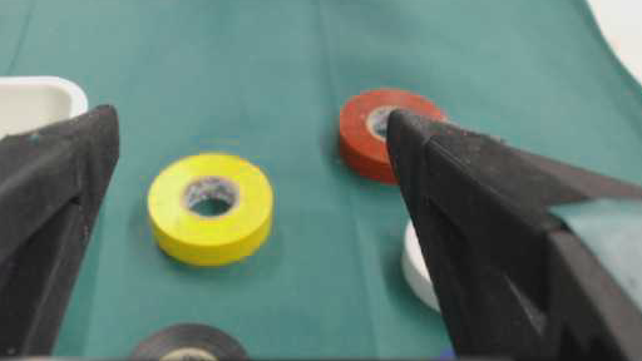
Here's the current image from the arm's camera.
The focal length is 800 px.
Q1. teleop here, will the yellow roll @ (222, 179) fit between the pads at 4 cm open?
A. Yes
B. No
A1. B

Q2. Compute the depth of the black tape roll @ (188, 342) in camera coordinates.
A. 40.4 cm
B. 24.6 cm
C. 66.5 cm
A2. A

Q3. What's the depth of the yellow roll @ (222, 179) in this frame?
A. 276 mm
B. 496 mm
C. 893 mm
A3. B

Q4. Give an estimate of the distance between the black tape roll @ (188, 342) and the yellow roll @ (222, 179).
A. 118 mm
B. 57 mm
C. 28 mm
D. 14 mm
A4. A

